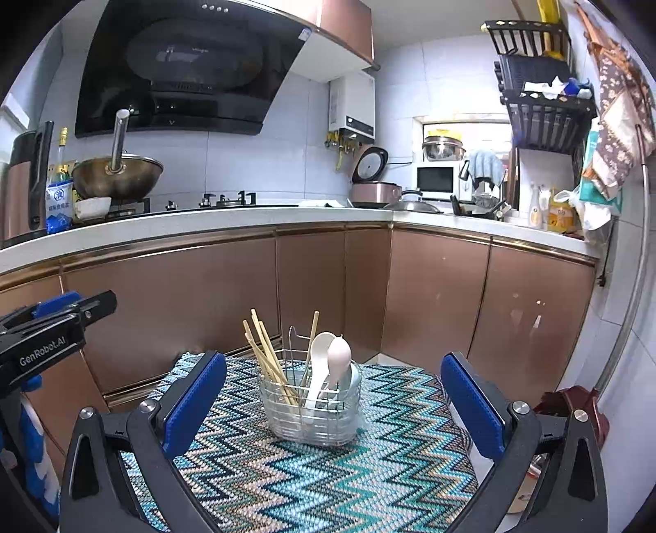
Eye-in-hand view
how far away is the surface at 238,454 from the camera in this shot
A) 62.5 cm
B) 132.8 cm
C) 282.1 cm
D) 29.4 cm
D) 29.4 cm
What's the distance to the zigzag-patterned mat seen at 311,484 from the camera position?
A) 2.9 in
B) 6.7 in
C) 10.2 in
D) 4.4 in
C) 10.2 in
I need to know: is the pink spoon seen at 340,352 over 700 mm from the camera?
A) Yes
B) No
B) No
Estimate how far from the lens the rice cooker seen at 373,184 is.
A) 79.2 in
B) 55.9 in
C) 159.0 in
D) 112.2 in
B) 55.9 in
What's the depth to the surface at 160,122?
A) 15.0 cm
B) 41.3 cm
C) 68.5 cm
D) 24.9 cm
C) 68.5 cm
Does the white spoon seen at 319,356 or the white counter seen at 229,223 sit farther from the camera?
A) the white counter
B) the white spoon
A) the white counter
